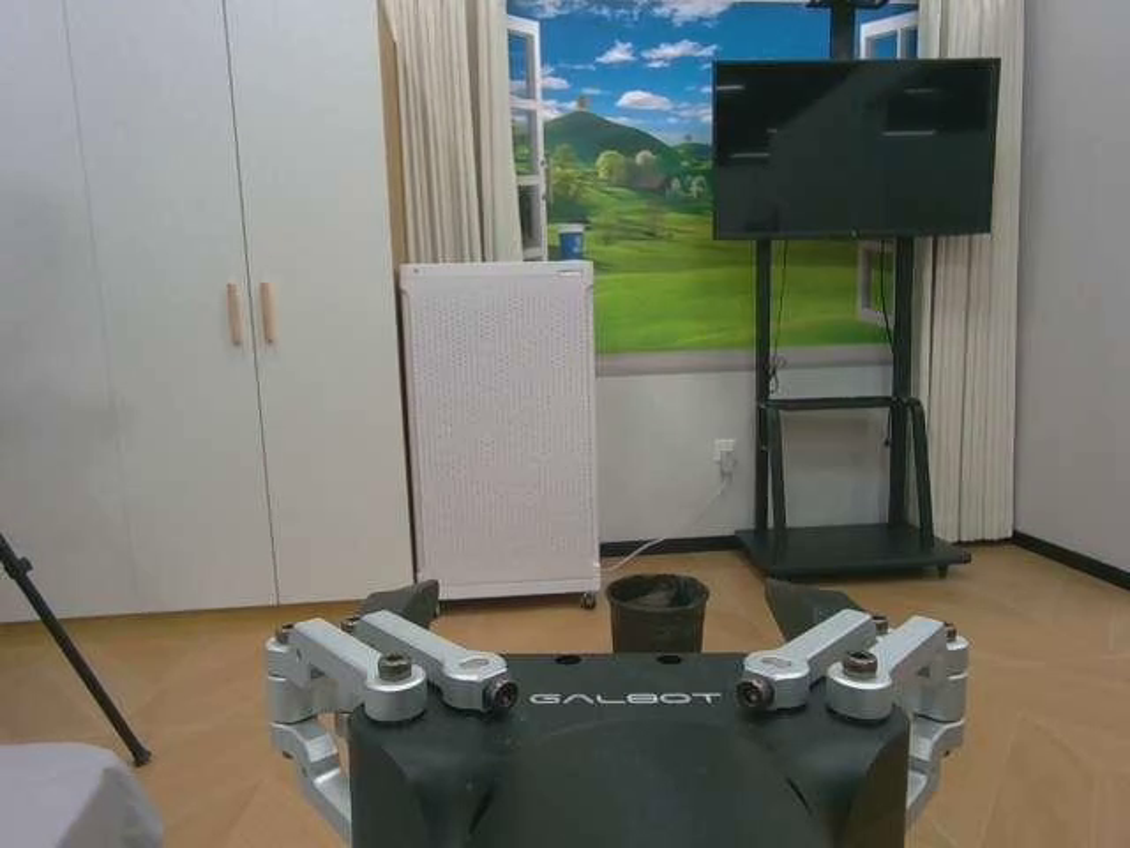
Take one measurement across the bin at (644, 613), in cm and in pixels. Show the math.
Physical span ≈ 19.6 cm
Edges: (611, 613), (703, 613)
Span in the image = 703 - 611 = 92 px
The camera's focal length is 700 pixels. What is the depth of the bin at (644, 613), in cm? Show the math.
Depth = focal length * physical span / span in the image = 700 * 19.6 / 92 = 149.1 cm
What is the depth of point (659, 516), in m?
2.645
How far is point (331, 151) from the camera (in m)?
1.891
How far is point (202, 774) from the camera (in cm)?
135.5
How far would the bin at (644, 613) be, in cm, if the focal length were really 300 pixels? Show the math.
Depth = focal length * physical span / span in the image = 300 * 19.6 / 92 = 63.9 cm
